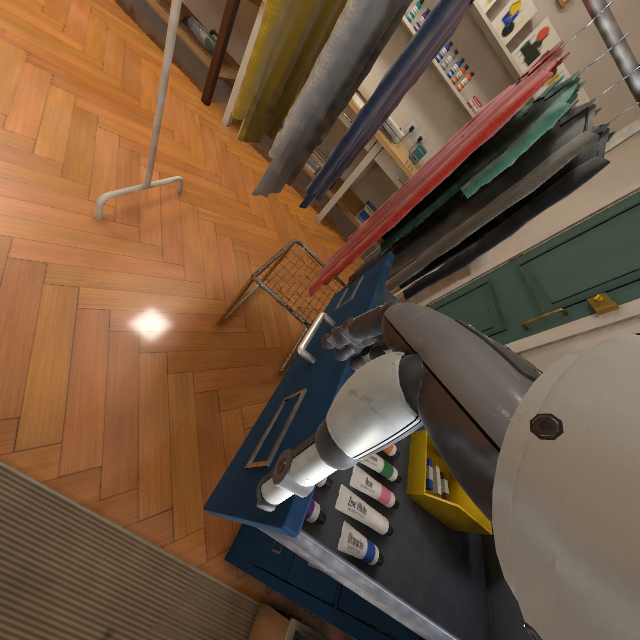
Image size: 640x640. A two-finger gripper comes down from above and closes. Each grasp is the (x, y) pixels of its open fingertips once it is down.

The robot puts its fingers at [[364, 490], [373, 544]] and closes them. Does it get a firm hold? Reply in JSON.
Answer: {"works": false, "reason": "blocked"}

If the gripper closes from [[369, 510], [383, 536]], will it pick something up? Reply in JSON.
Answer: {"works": false, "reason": "too_narrow"}

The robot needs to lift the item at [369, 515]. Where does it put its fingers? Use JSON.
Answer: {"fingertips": [[365, 532], [371, 503]]}

